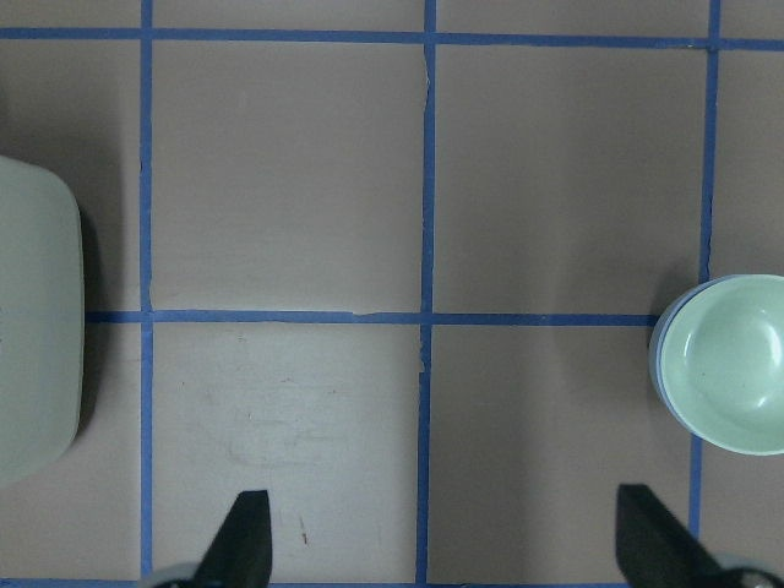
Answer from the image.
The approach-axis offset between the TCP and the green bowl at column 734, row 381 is 32 cm.
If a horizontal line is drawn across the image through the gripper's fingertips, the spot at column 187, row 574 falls below it.
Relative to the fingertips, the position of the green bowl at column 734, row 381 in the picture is higher.
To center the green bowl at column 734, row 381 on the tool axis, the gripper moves 27 cm right and 5 cm down.
